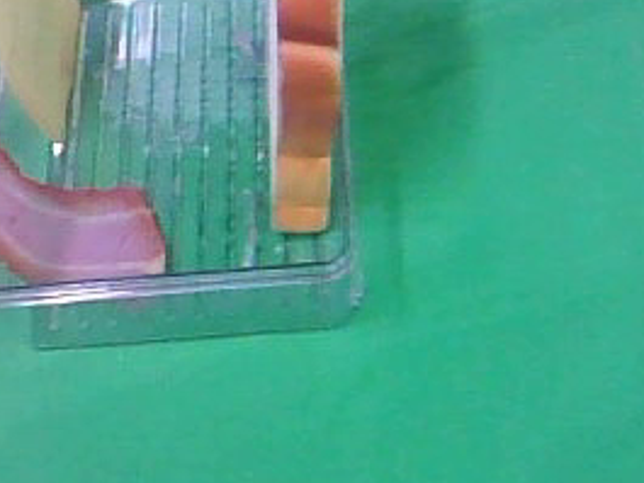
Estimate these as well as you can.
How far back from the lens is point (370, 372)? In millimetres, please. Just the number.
418
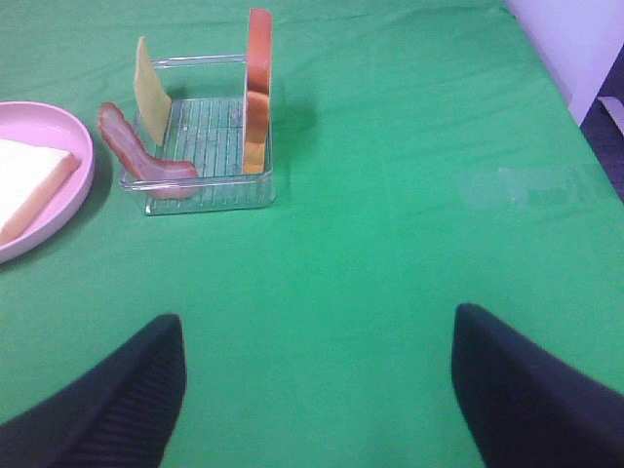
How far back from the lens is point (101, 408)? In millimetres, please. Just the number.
77
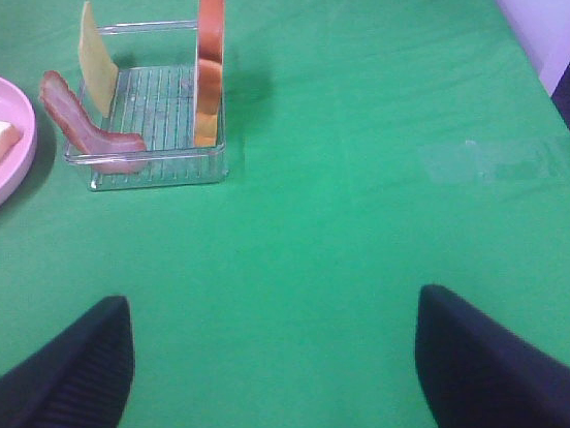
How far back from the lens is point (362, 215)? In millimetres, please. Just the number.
437
